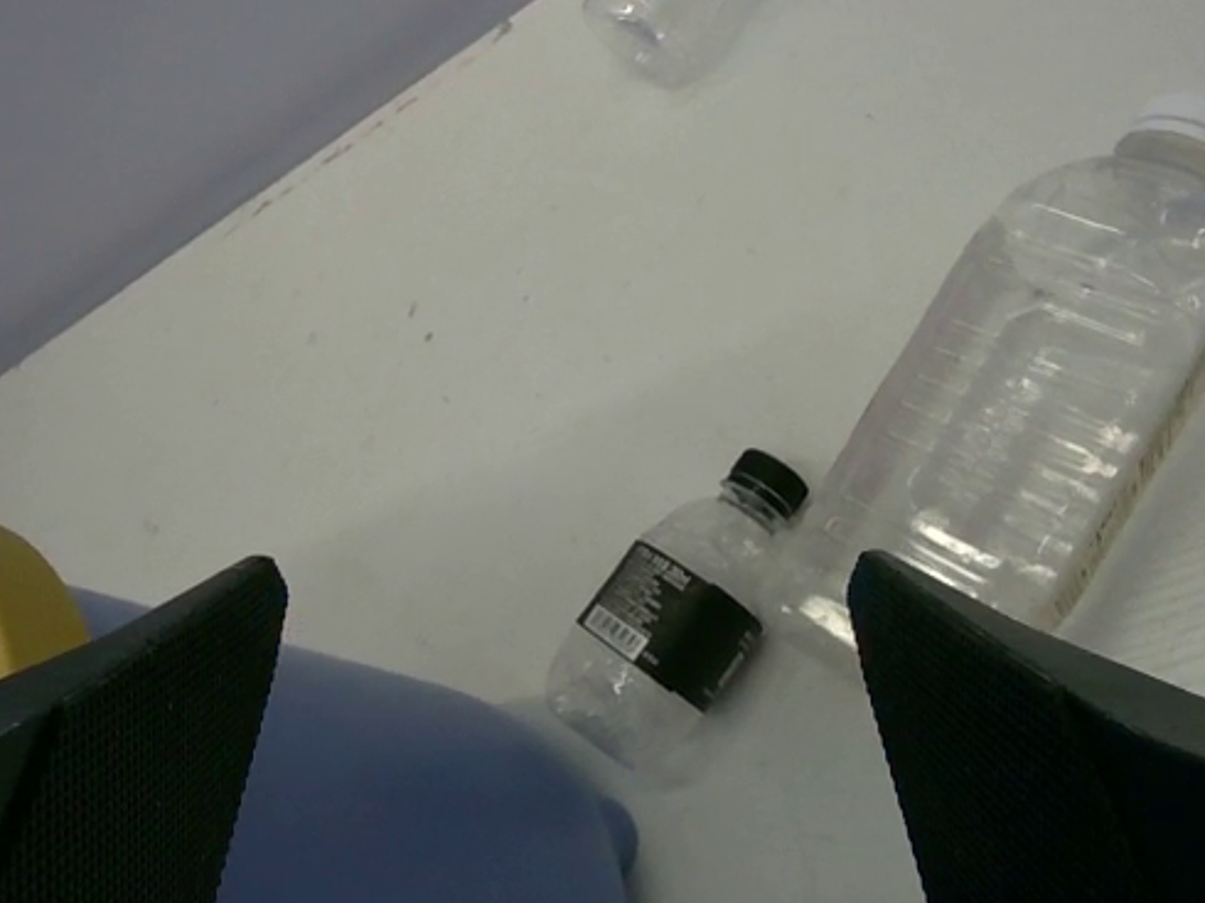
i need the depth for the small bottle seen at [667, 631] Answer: The small bottle seen at [667, 631] is at a depth of 36.6 centimeters.
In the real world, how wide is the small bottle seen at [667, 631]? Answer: The small bottle seen at [667, 631] measures 6.1 centimeters across.
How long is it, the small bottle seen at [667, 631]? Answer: In the real world, the longest dimension of the small bottle seen at [667, 631] is about 13.3 centimeters.
